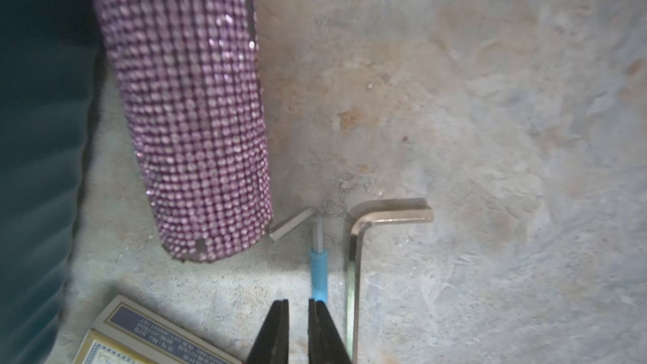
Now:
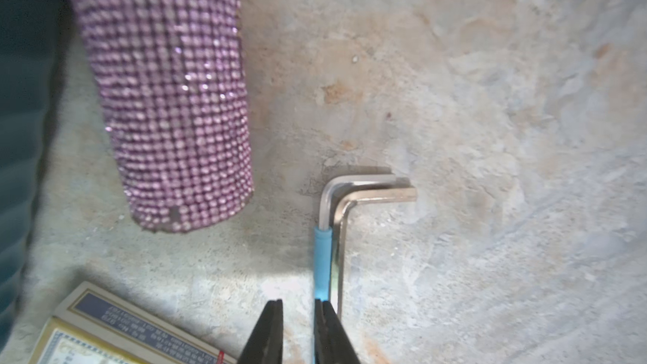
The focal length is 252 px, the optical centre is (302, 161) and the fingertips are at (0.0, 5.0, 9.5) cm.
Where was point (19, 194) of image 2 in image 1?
[63, 221]
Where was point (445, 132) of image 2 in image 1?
[464, 153]
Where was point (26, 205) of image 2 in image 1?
[68, 229]
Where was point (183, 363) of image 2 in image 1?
out of view
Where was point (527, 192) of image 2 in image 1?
[554, 212]
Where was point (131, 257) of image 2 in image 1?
[159, 273]
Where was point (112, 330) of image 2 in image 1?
[143, 342]
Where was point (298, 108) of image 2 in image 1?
[314, 134]
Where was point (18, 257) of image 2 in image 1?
[62, 274]
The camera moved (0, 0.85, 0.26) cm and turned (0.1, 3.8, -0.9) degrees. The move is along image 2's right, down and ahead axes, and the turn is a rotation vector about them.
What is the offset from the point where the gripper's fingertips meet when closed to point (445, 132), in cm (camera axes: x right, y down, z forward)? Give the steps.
Same point in image 1: (464, 153)
Lens distortion: small
Corrected for the turn = (464, 153) rotated by (-0.1, -3.8, 0.9) degrees = (441, 156)
Disparity in y = 156 - 132 = 24 px
Pixels from centre = 156 - 161 = -5 px
Depth = (focal length * move down - pixels from centre * move ahead) / disparity = (252 * 0.85 - (-5) * 0.26) / 24 = (214.2 - (-1.3)) / 24 = 215.5 / 24 = 9.0 cm
Right of the camera = (x - centre x) * depth / focal length = (445 - 302) * 9.0 / 252 = 5.1 cm
Down from the camera = (y - centre y) * depth / focal length = (132 - 161) * 9.0 / 252 = -1.0 cm
From the fingertips = (right, down, depth) - fingertips = (5.1, -1.0, 9.0) - (0.0, 5.0, 9.5) = (5.1, -6.0, -0.5) cm
Would the fingertips close on that exact spot? no
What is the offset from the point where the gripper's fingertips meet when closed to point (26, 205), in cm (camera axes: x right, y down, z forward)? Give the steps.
Same point in image 1: (68, 229)
Lens distortion: small, but non-square pixels can throw off triangulation
Estimated depth: about 8.6 cm
Right of the camera = (x - centre x) * depth / focal length = (26 - 302) * 8.6 / 252 = -9.4 cm
Down from the camera = (y - centre y) * depth / focal length = (205 - 161) * 8.6 / 252 = 1.5 cm
From the fingertips = (right, down, depth) - fingertips = (-9.4, 1.5, 8.6) - (0.0, 5.0, 9.5) = (-9.4, -3.5, -0.9) cm
Would the fingertips close on that exact spot? no
